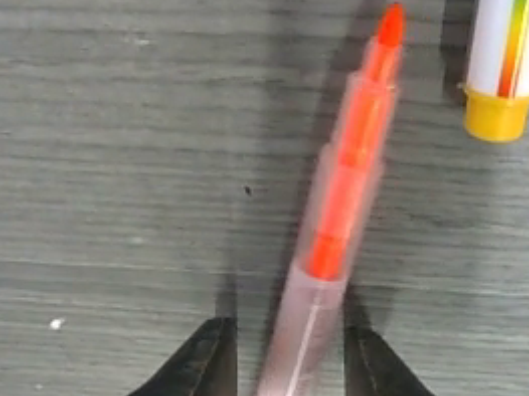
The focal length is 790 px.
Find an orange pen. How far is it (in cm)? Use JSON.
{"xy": [348, 173], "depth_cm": 12.6}
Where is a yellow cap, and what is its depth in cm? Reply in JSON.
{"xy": [495, 119], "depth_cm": 11.3}
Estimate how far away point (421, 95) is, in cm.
12.2
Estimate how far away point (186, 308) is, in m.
0.15
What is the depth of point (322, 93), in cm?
12.3
